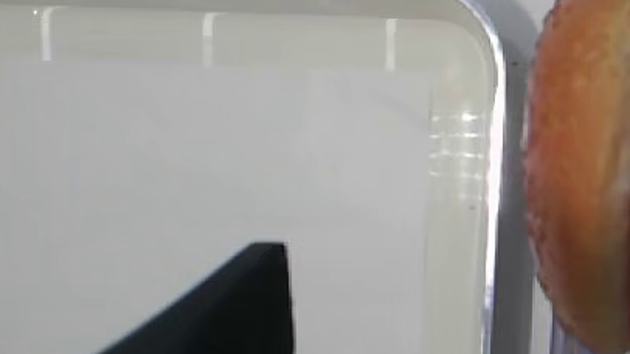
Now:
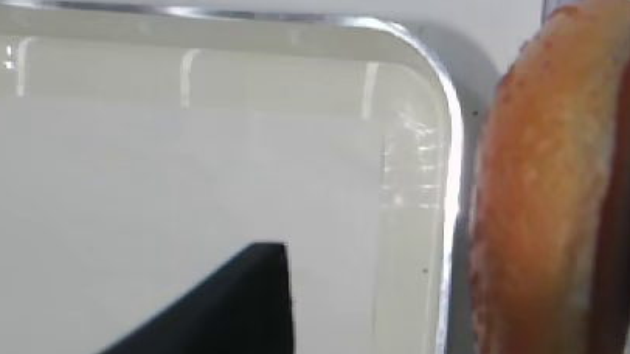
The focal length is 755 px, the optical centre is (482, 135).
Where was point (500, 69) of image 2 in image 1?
[537, 23]
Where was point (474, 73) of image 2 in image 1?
[514, 28]
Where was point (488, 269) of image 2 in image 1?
[541, 168]
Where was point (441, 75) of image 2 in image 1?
[486, 26]
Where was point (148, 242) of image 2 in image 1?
[218, 191]
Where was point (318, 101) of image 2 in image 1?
[371, 58]
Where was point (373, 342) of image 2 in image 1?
[425, 275]
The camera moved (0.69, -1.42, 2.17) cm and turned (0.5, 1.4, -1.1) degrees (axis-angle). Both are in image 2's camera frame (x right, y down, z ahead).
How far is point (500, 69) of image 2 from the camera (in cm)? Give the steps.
In image 1: (537, 23)
Lens distortion: small
Corrected for the turn = (537, 23) rotated by (-0.5, -1.4, 1.1) degrees = (520, 31)
Disparity in y = 31 - 69 = -38 px
Pixels from centre = 31 - 135 = -104 px
Depth = (focal length × move down - pixels from centre × move ahead) / disparity = (755 × (-1.42) - (-104) × 2.17) / (-38) = (-1072.1 - (-225.68)) / (-38) = -846.42 / (-38) = 22.3 cm
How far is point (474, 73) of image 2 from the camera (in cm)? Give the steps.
In image 1: (514, 28)
Lens distortion: small
Corrected for the turn = (514, 28) rotated by (-0.5, -1.4, 1.1) degrees = (497, 35)
Disparity in y = 35 - 73 = -38 px
Pixels from centre = 35 - 135 = -100 px
Depth = (focal length × move down - pixels from centre × move ahead) / disparity = (755 × (-1.42) - (-100) × 2.17) / (-38) = (-1072.1 - (-217)) / (-38) = -855.1 / (-38) = 22.5 cm
